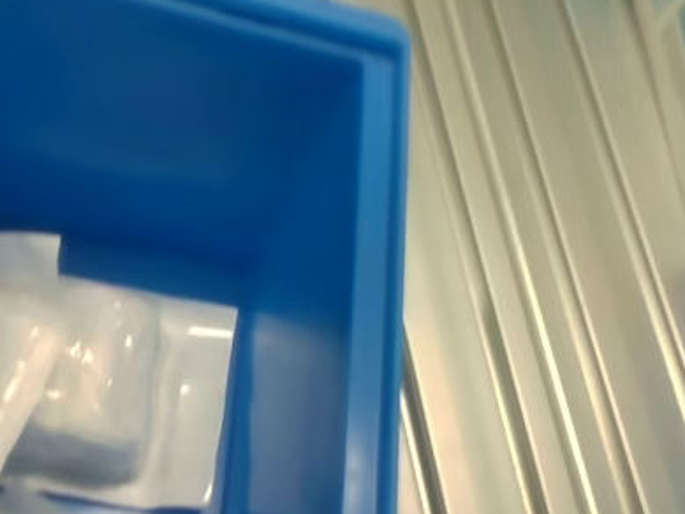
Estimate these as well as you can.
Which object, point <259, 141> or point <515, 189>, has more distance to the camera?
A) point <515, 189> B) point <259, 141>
A
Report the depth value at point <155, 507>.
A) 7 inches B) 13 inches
B
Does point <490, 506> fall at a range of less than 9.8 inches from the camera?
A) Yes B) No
B
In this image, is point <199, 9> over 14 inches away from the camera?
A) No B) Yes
A
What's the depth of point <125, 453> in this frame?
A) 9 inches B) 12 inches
B
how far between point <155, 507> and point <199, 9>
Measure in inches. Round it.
6 inches
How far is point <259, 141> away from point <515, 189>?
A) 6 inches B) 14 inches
A
